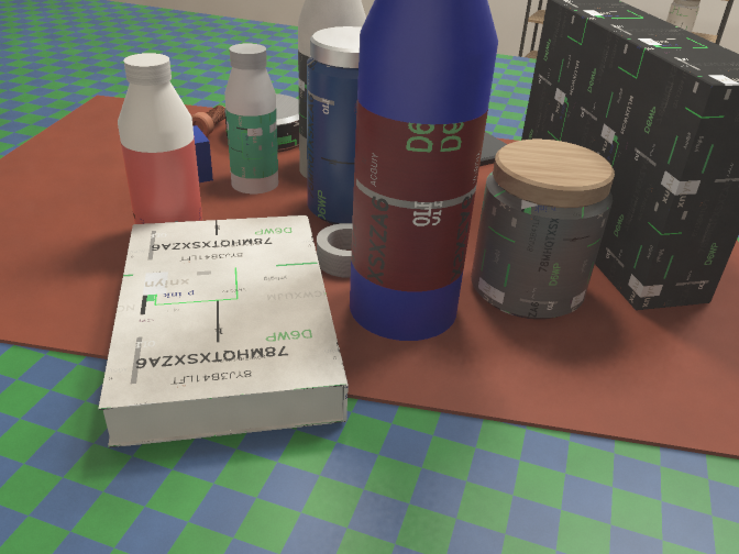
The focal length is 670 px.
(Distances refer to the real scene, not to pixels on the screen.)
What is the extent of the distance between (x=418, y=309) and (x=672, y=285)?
0.189 m

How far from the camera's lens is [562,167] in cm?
43.1

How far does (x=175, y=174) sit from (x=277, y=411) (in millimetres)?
208

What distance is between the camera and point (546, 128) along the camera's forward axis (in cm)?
59.1

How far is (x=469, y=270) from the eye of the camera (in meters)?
0.515

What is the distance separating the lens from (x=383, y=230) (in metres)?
0.400

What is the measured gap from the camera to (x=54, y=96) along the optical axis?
31.00 inches

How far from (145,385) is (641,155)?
352 mm

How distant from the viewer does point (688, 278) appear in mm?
474

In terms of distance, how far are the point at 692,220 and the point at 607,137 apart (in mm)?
93

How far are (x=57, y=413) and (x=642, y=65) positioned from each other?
16.85 inches

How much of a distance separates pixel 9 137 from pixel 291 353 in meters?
0.482

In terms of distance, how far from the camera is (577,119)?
53.7cm

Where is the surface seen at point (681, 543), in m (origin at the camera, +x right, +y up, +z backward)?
(0.153, -0.131, -0.329)

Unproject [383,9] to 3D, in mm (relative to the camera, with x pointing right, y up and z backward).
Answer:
(7, 138, -345)

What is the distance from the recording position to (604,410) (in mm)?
398

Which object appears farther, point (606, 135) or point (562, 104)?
point (562, 104)

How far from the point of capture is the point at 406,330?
437 mm

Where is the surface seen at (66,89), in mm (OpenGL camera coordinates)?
(-367, 227, -807)
